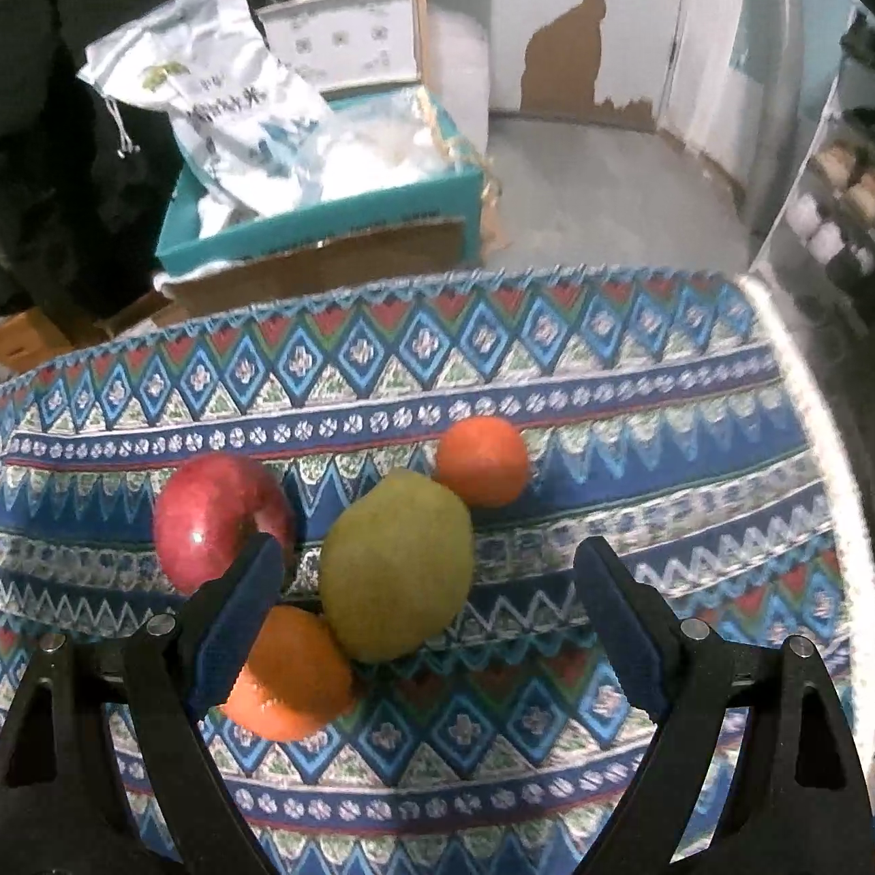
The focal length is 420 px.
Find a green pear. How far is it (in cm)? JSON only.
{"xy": [397, 556], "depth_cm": 15.1}
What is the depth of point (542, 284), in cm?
24.3
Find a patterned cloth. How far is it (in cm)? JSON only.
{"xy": [492, 750], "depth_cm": 15.4}
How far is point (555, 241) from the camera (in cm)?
84.5
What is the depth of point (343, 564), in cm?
15.3
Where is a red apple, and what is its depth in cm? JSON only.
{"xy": [215, 501], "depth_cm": 15.1}
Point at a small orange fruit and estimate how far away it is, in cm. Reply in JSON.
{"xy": [480, 454], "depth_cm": 18.2}
